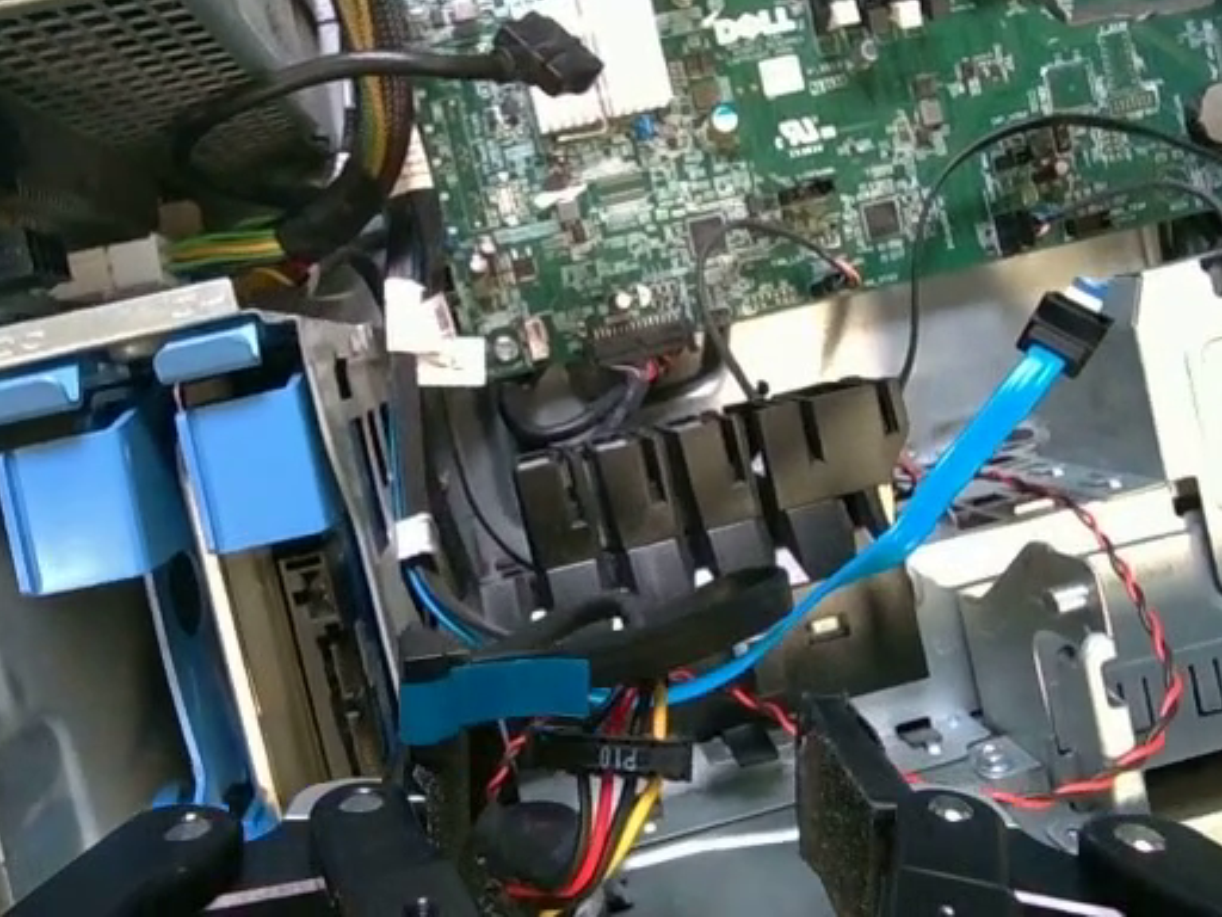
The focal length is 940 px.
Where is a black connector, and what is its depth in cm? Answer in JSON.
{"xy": [545, 56], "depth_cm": 23.2}
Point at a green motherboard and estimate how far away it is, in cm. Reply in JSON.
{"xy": [810, 103], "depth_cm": 31.0}
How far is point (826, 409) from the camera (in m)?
0.235
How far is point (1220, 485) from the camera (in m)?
0.234
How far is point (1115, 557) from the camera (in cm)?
20.4
